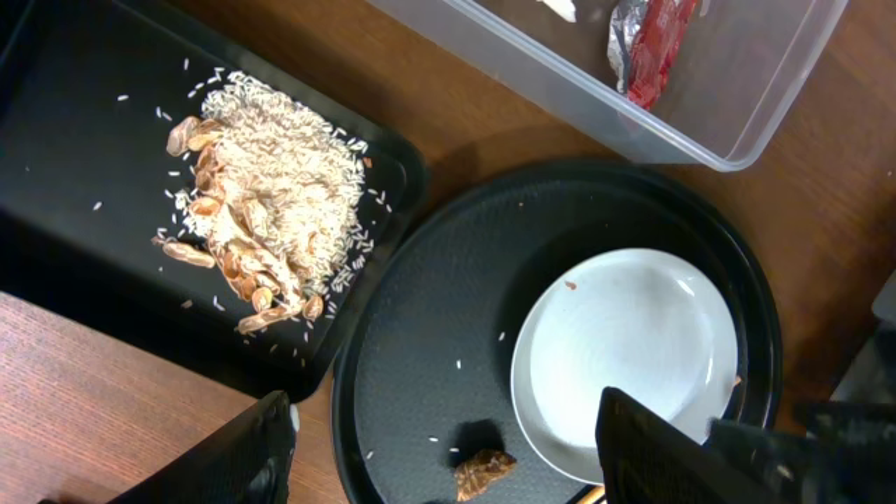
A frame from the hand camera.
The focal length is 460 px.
Question: side-to-side offset of the round black tray @ (567, 210) from fingertips
[centimetres]
Answer: 9.0 to the right

